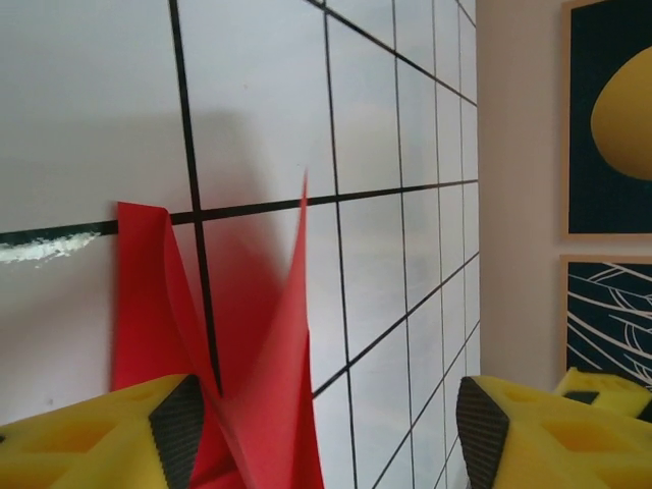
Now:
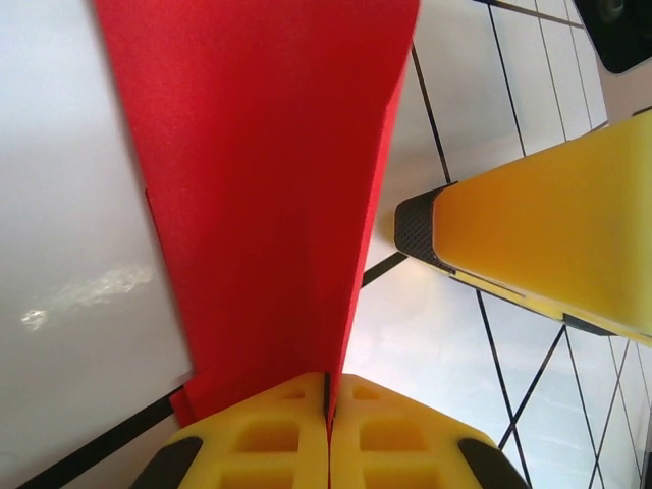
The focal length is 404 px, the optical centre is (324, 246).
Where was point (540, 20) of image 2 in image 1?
[439, 189]
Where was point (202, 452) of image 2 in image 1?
on the gripper
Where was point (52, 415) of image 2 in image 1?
out of view
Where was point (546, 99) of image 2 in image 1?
[432, 251]
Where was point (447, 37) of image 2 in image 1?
[366, 230]
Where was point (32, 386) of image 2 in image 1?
out of view
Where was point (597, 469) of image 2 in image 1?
out of view
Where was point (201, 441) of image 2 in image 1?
on the gripper
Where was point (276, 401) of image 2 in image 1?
on the gripper
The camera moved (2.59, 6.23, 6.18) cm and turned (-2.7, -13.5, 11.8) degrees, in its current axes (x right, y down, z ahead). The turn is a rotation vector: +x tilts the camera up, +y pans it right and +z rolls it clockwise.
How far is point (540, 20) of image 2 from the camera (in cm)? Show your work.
Same point in image 1: (439, 189)
Lens distortion: small
Corrected for the turn = (439, 189) rotated by (2.7, 13.5, -11.8) degrees = (534, 127)
Disparity in y = 127 - 20 = 107 px
Pixels from centre = 127 - 246 = -119 px
Depth = (focal length * move down - pixels from centre * move ahead) / disparity = (404 * 6.23 - (-119) * 6.18) / 107 = (2516.92 - (-735.42)) / 107 = 3252.34 / 107 = 30.4 cm
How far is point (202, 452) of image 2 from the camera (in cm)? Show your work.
Same point in image 1: it moves with the camera, so can't triangulate
Depth ≈ 6.0 cm
